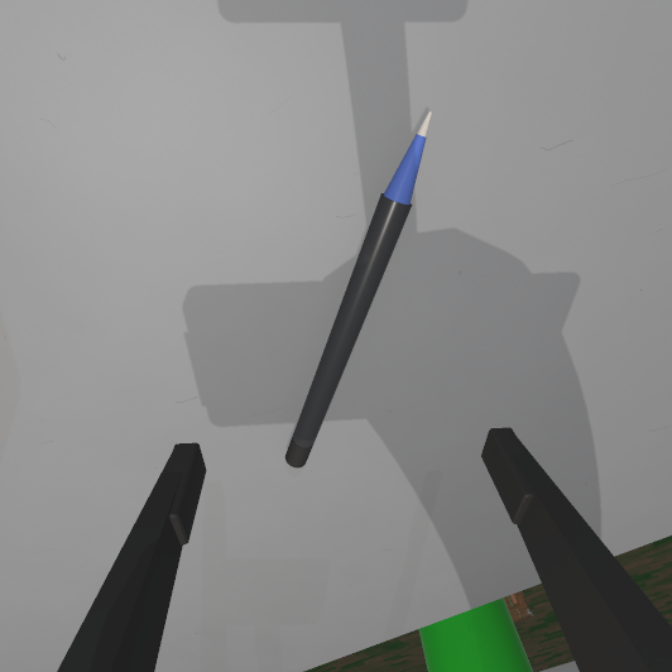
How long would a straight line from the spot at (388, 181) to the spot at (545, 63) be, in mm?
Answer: 50 mm
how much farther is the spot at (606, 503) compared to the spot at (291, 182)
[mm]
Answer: 110 mm
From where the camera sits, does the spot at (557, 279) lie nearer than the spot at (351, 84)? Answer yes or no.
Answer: No
